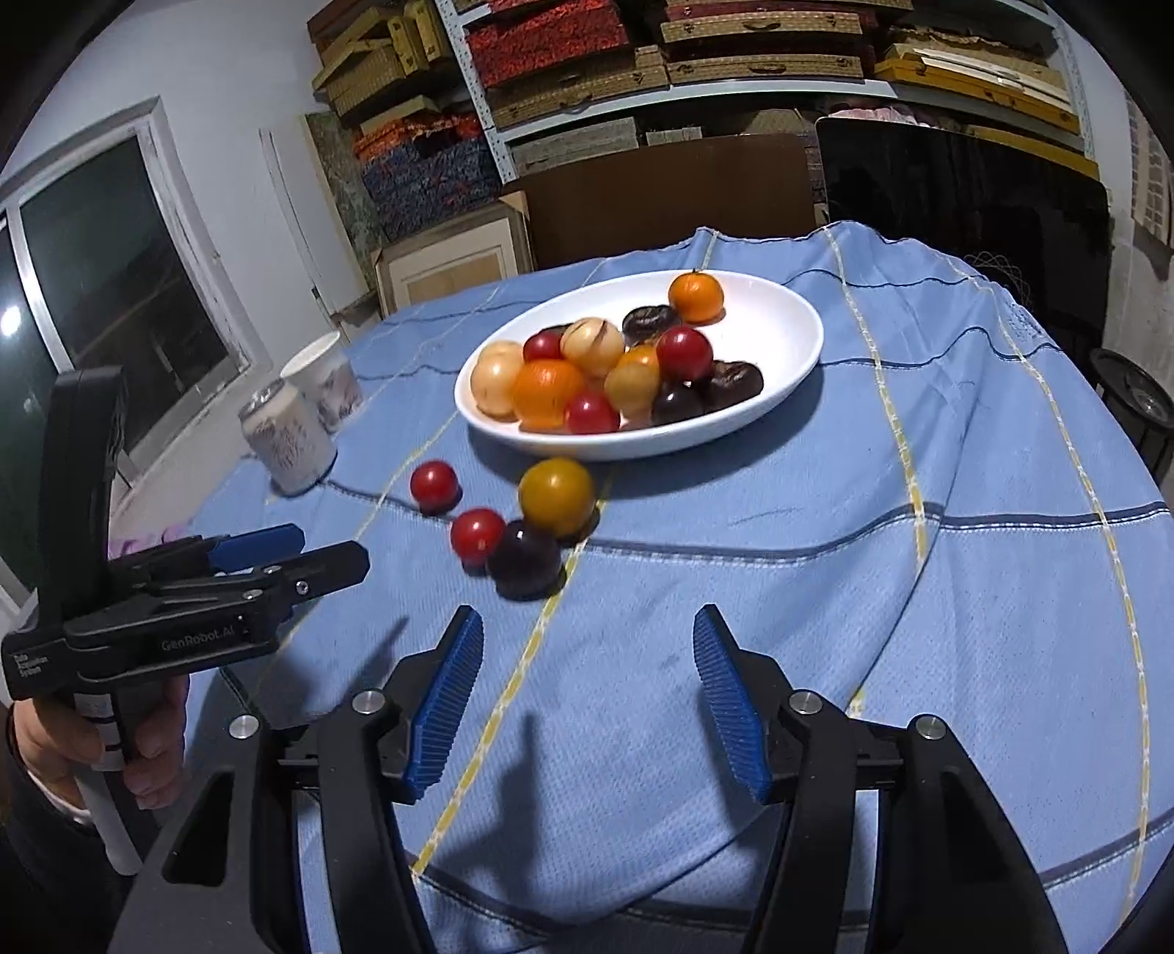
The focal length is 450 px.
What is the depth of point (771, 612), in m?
0.162
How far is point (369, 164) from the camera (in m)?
1.196
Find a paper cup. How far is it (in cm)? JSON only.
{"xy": [326, 378], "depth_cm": 36.5}
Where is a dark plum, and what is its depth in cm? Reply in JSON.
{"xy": [525, 557], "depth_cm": 18.7}
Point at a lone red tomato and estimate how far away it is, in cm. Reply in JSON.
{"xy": [434, 481], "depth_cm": 24.9}
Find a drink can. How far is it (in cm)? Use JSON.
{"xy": [290, 434], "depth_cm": 30.8}
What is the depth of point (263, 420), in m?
0.290
